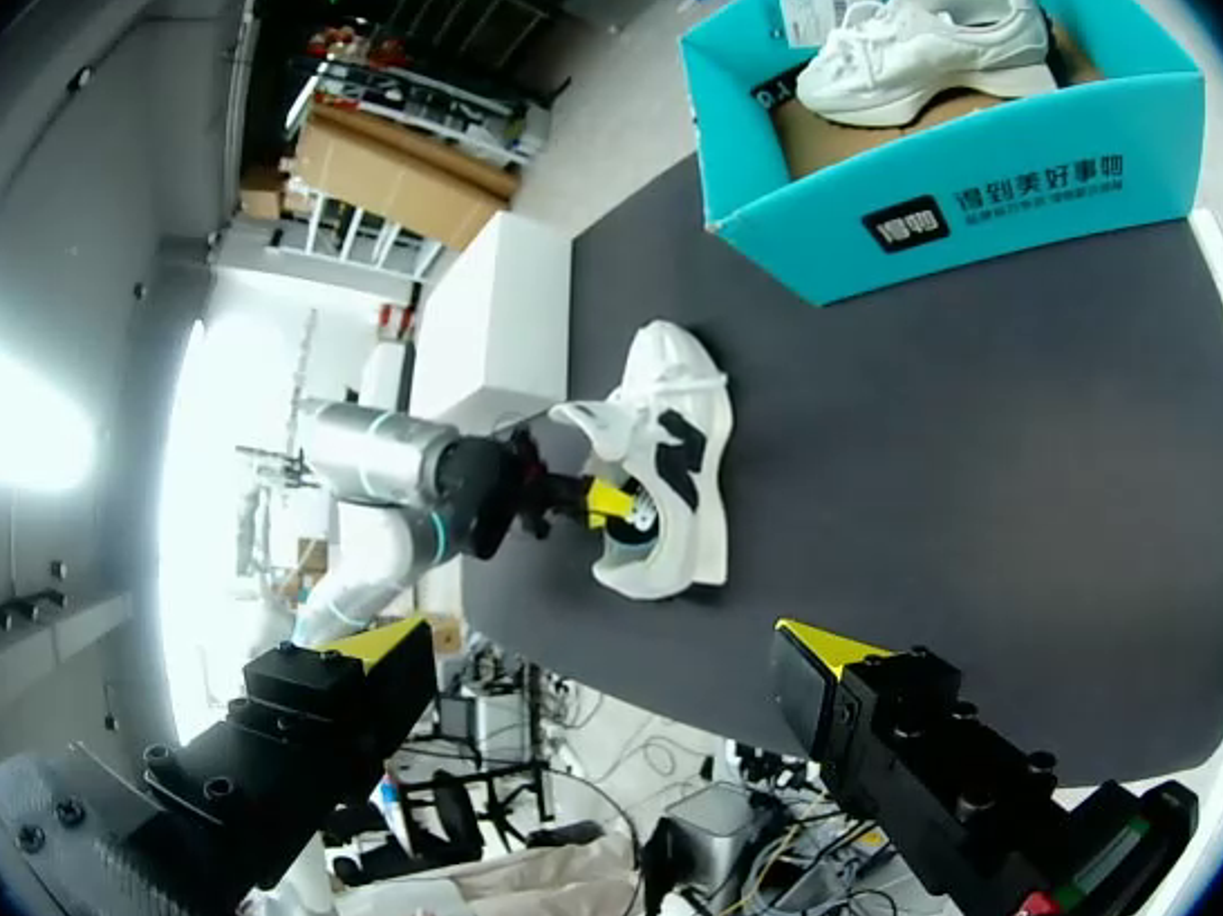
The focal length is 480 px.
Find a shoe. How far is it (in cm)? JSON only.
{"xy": [659, 435], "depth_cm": 43.1}
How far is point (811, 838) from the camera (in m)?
0.79
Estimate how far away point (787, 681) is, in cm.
9.3
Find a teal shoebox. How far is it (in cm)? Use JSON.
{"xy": [850, 211], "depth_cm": 25.2}
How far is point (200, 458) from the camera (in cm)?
321.1
